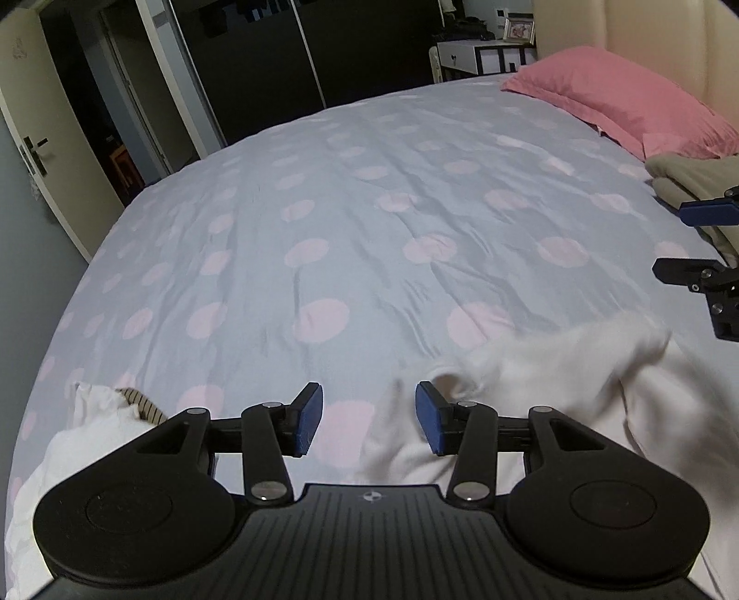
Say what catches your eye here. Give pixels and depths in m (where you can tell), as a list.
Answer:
- folded beige garment (692,179)
- pink pillow (623,101): 0.570 m
- white garment (577,369)

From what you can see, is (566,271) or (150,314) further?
(150,314)

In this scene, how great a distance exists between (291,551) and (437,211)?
1.683 feet

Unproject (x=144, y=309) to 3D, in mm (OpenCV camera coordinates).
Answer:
(-415, 5, 523)

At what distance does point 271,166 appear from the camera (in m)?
0.829

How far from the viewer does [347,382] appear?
13.15 inches

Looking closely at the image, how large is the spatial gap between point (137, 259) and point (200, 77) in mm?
1871

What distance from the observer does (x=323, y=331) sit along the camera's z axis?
0.388 meters

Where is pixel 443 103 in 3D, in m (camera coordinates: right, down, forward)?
(0.221, -0.641, 0.934)

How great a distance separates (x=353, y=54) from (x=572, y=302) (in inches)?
86.11

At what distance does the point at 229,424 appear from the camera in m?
0.092

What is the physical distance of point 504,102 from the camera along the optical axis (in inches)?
33.64

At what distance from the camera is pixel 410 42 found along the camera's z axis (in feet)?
5.675

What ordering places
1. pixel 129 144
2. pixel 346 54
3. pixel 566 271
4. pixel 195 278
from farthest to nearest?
pixel 129 144 → pixel 346 54 → pixel 195 278 → pixel 566 271

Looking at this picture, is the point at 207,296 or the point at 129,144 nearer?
the point at 207,296

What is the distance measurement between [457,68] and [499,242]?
5.157ft

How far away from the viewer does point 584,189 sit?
477 millimetres

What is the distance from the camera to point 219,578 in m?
0.035
